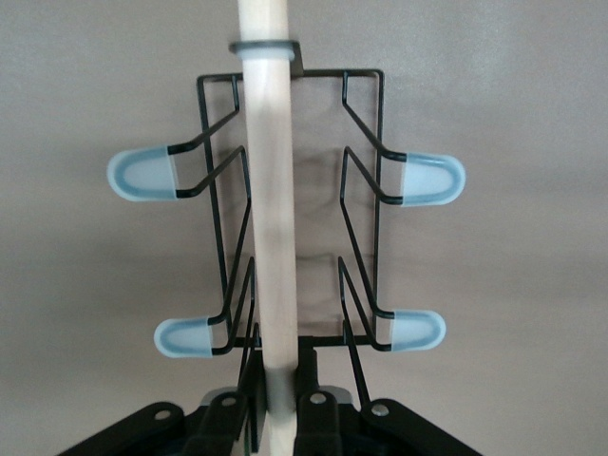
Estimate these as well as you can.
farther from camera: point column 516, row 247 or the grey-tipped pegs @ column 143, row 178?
Point column 516, row 247
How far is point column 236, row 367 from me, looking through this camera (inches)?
Approximately 13.9 inches
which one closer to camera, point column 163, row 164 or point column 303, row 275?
Point column 163, row 164
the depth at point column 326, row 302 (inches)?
Approximately 12.9 inches
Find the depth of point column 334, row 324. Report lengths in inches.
Approximately 13.2 inches
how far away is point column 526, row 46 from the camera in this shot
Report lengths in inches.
Approximately 10.2 inches
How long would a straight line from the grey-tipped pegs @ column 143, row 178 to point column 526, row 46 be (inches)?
Approximately 10.8 inches
